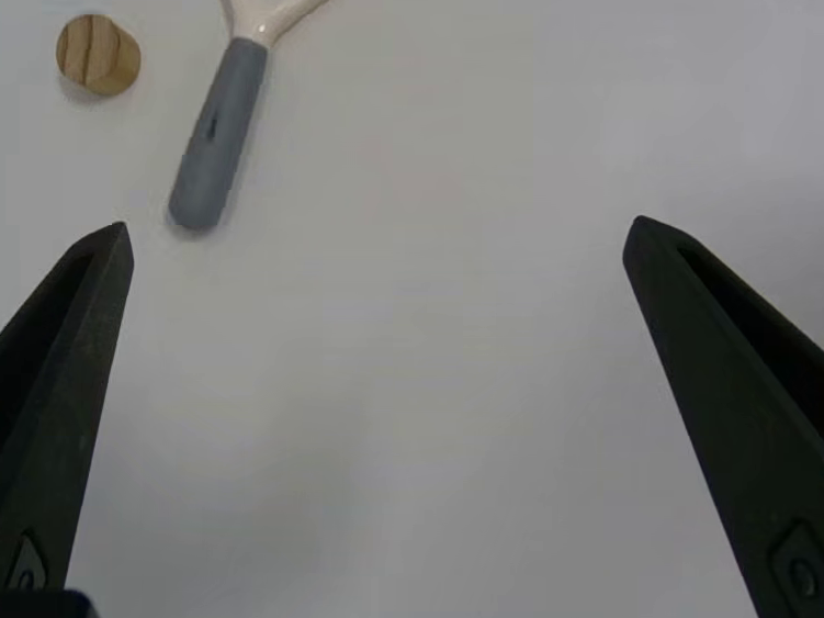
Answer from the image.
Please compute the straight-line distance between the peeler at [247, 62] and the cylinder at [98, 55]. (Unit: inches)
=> 2.7 in
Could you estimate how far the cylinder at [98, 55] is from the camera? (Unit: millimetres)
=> 314 mm
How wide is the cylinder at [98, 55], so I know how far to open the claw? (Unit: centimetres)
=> 3.8 cm
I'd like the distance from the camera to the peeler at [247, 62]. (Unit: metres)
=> 0.305 m
